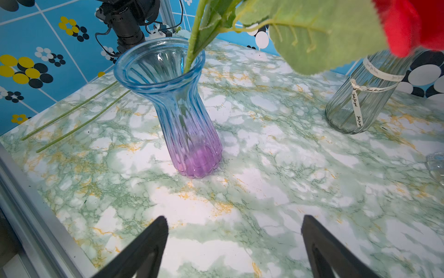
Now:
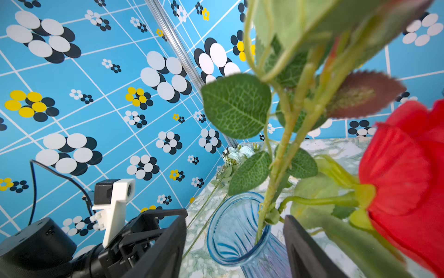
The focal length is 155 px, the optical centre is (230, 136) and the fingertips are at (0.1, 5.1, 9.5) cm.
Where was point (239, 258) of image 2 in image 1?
[152, 83]
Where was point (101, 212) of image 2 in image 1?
out of view
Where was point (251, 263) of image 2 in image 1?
[170, 102]
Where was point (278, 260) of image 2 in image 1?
[197, 113]
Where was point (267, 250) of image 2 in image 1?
[188, 100]
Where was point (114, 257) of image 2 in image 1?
out of view
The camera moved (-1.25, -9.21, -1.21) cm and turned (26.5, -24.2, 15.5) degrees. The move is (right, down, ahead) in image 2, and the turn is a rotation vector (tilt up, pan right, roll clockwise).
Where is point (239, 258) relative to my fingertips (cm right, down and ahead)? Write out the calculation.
In image 1: (152, 83)
Lens distortion: small, but non-square pixels can throw off triangulation
Depth by eye ≈ 18.2 cm
Right of the camera ≈ 1.0 cm
Down from the camera ≈ 13.4 cm
From the fingertips = (right, down, depth) - fingertips = (1.0, 13.4, 18.2) - (0.1, 5.1, 9.5) = (0.9, 8.3, 8.7) cm
Between the fingers? no
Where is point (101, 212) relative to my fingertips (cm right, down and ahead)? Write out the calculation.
In image 1: out of view, so can't triangulate
Depth by eye ≈ 24.6 cm
Right of the camera ≈ -20.6 cm
Down from the camera ≈ 11.3 cm
From the fingertips = (right, down, depth) - fingertips = (-20.6, 11.3, 24.6) - (0.1, 5.1, 9.5) = (-20.7, 6.2, 15.1) cm
Between the fingers? no
